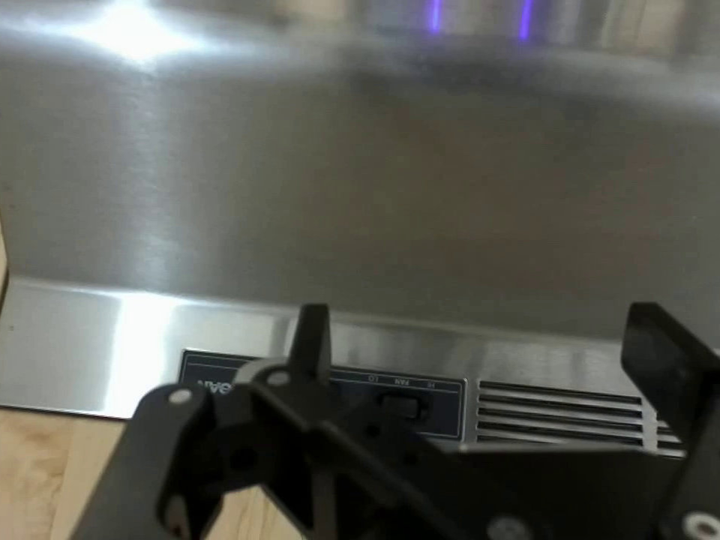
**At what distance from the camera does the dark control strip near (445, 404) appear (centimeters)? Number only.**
27.5

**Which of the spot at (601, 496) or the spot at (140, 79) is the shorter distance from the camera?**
spot at (601, 496)

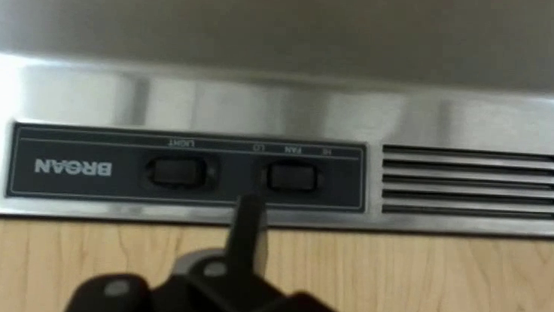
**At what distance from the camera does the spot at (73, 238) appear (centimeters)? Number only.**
22.6

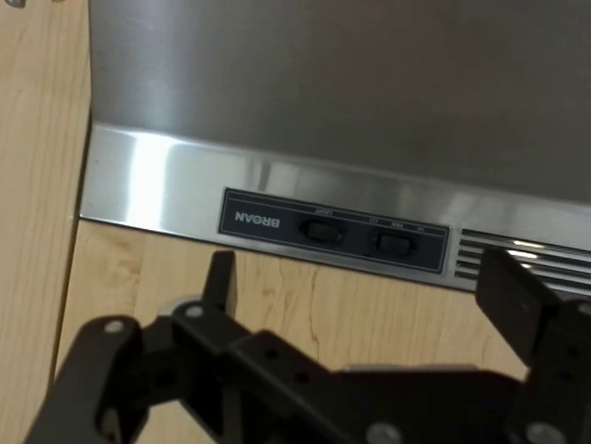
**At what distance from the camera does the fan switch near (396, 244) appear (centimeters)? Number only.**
28.3

